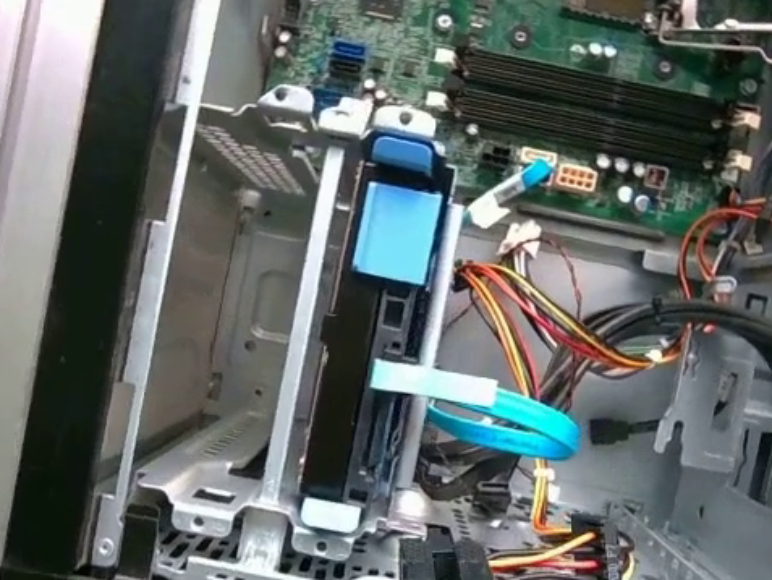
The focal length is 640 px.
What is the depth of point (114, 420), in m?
0.17
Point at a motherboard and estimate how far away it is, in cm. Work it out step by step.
Pixel: (505, 29)
Endpoints: (282, 14), (755, 96)
Size in the image = √((755 − 282)² + (96 − 14)²) = 480 px
Physical size ≈ 24.0 cm
Depth = focal length × physical size / size in the image = 640 × 24.0 / 480 = 32.0 cm
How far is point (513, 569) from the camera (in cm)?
16.4
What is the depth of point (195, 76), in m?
0.17
